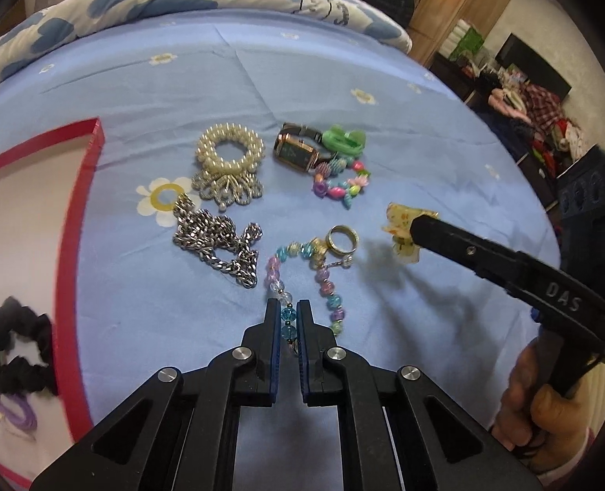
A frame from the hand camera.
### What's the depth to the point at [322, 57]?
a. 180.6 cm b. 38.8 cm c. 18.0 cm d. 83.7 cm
b

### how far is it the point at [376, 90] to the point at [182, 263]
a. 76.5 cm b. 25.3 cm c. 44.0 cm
c

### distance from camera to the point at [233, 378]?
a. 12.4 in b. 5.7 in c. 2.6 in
c

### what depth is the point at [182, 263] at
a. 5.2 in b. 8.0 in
a

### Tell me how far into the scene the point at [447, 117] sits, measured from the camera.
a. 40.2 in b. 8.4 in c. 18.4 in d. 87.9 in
c

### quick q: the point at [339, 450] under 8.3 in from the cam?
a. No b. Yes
b

